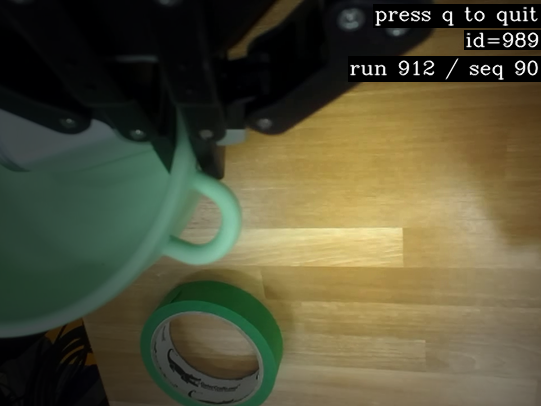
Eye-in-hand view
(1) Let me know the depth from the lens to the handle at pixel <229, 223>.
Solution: around 6.4 inches
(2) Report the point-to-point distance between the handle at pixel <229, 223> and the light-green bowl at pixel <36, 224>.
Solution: around 4.0 inches
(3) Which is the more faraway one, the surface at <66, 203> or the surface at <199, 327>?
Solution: the surface at <199, 327>
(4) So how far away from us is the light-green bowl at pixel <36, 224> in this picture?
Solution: around 7.8 inches
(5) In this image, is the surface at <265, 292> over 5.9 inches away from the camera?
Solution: yep
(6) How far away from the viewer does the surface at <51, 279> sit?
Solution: around 7.1 inches
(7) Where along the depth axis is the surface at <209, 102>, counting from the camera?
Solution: around 4.1 inches
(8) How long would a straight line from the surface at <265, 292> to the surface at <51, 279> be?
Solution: around 5.6 inches
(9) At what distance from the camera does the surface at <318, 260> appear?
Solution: around 10.5 inches
